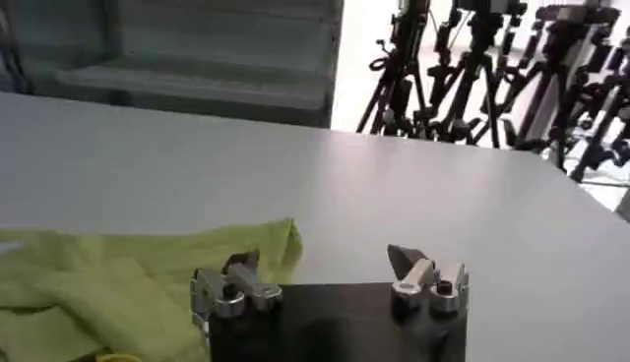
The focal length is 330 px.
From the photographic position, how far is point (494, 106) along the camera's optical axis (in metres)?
1.225

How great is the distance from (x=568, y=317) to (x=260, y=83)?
1.084 metres

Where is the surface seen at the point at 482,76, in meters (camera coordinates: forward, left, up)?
(1.316, -0.666, 0.451)

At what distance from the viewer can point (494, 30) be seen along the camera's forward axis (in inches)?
42.91

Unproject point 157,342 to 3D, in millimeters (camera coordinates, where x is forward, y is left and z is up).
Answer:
(234, 117, -112)

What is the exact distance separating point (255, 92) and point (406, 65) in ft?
1.636

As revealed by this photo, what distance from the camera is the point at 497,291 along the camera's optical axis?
313 millimetres

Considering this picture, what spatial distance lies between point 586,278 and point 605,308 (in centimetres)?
3.9

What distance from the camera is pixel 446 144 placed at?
2.131ft

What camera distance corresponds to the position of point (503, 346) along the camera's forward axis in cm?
26.1

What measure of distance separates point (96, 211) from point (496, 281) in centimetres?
43.7

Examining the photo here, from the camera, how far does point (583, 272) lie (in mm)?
347

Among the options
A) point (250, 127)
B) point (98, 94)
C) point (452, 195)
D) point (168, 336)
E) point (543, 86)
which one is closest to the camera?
point (168, 336)

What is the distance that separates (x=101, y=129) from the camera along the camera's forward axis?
561 mm

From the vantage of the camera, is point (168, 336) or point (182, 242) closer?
point (168, 336)

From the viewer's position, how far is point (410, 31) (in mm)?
1072

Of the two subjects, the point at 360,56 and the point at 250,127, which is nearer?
the point at 250,127

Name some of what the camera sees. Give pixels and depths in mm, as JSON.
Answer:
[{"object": "T-shirt", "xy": [118, 280], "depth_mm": 282}]
